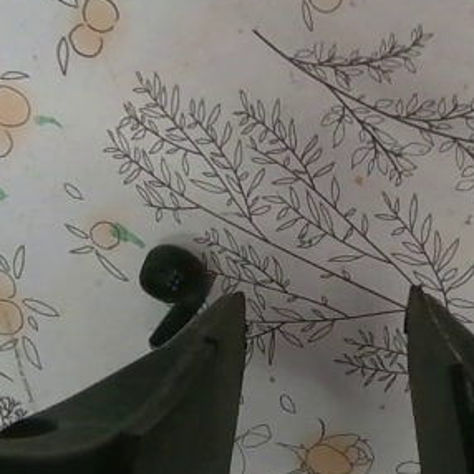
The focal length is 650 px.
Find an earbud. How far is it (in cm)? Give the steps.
Position in the image: (174, 279)
Edge pixels: (152, 297), (209, 288)
Size in the image = √((209 - 152)² + (297 - 288)²) = 58 px
True size ≈ 1.6 cm
Distance from the camera = focal length × true size / size in the image = 650 × 1.6 / 58 = 17.9 cm
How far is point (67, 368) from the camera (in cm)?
19.0
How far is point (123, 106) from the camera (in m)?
0.171
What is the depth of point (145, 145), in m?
0.173
